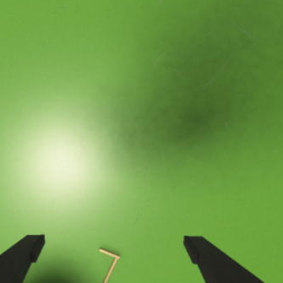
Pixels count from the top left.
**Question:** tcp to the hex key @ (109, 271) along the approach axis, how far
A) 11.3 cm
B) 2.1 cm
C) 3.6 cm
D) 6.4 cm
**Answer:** A

